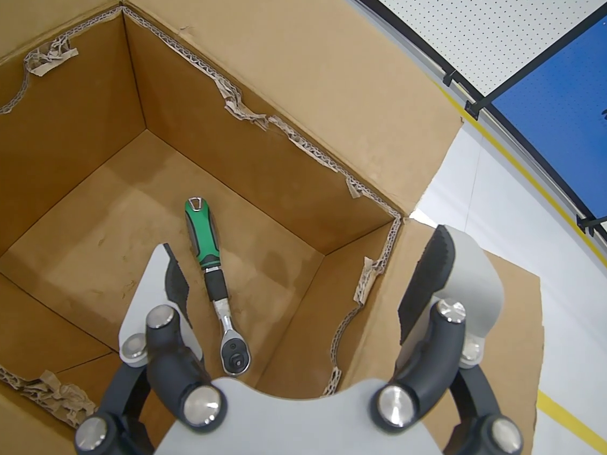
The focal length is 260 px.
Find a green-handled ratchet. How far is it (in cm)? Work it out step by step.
Location: (236, 358)
Endpoints: (193, 197), (240, 374)
Size in pixels = √((240 − 193)² + (374 − 197)²) = 183 px
Real size ≈ 19.5 cm
Distance = focal length × real size / size in pixels = 260 × 19.5 / 183 = 27.7 cm
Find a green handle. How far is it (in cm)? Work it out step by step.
Location: (198, 214)
Endpoints: (194, 197), (210, 267)
Size in pixels = √((210 − 194)² + (267 − 197)²) = 72 px
Real size ≈ 8.3 cm
Distance = focal length × real size / size in pixels = 260 × 8.3 / 72 = 30.0 cm
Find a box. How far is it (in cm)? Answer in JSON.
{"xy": [219, 85], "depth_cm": 20.9}
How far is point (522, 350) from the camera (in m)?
0.184
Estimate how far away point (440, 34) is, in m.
1.643
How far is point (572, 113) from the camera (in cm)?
157.5
